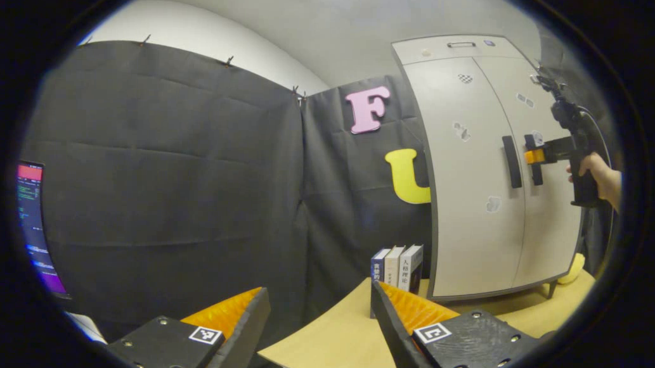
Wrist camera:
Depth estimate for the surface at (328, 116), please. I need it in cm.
127 cm, roughly.
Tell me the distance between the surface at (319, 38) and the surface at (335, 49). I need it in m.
I'd say 0.28 m.
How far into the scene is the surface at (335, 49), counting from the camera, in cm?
198 cm, roughly.
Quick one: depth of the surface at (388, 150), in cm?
It's 109 cm away.
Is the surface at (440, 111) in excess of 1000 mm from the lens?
No
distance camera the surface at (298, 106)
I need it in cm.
Looks like 133 cm.
